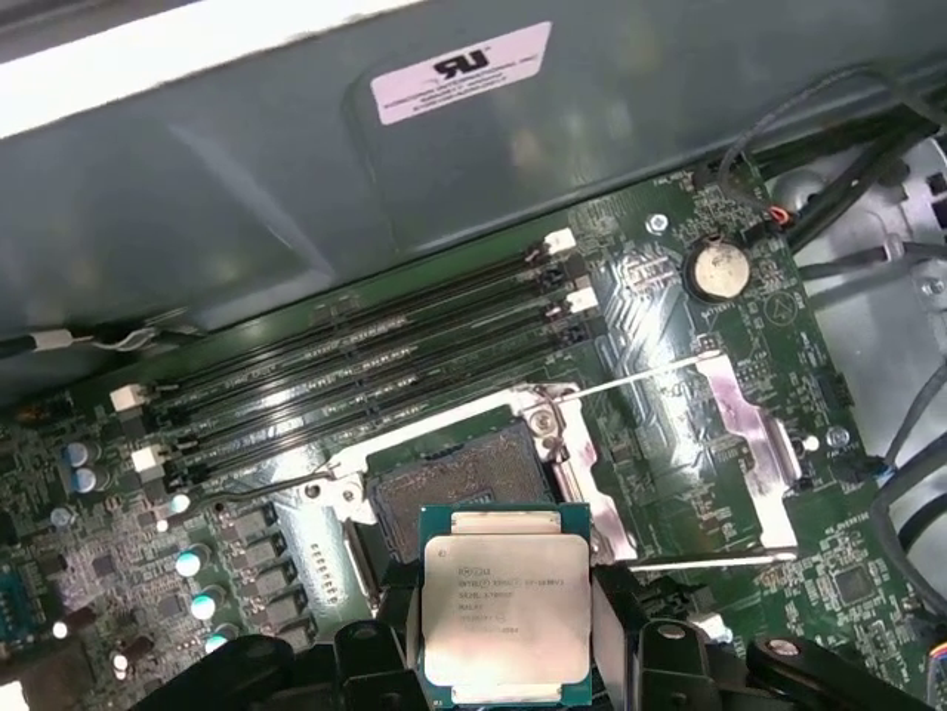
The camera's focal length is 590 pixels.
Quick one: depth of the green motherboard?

~20.0 cm

